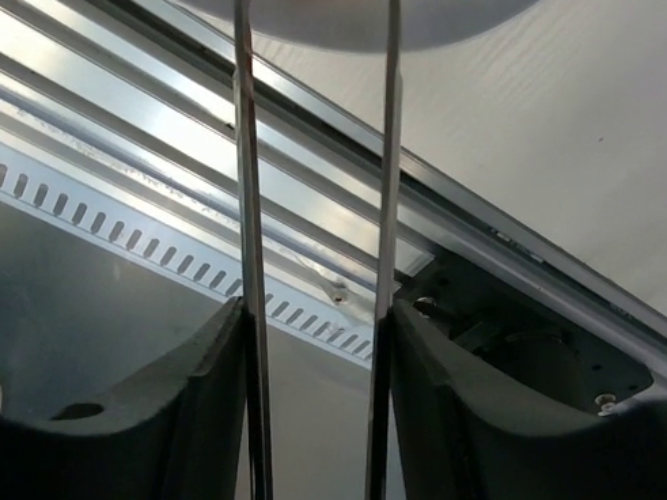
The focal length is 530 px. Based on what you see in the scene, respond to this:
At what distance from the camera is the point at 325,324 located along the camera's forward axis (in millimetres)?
356

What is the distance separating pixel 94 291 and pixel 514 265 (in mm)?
264

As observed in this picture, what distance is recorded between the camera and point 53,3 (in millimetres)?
221

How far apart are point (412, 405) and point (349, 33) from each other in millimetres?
157

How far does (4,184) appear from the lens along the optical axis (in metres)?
0.284

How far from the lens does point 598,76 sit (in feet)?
0.777

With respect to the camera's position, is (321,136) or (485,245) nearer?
(321,136)

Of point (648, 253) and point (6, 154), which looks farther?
point (648, 253)

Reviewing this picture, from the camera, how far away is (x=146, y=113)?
0.255 m

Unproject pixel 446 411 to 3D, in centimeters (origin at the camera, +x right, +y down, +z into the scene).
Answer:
(1.5, 2.2, 7.3)

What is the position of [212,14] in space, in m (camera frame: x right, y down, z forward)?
(-0.043, -0.084, 0.186)

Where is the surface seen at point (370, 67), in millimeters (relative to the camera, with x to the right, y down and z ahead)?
(16, -82, 237)

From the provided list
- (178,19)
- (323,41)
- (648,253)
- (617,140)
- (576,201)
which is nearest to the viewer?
(323,41)

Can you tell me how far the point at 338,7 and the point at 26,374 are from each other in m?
0.370

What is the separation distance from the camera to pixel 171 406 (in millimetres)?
72

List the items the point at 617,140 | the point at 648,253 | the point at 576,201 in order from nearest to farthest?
the point at 617,140
the point at 576,201
the point at 648,253

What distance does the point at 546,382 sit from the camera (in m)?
0.309

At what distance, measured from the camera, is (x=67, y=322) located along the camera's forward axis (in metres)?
0.364

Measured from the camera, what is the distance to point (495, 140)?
26.1 centimetres

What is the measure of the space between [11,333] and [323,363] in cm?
22.4

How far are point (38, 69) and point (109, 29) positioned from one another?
4.3 centimetres

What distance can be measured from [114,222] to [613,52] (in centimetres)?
26.6

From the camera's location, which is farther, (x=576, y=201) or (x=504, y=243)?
(x=504, y=243)
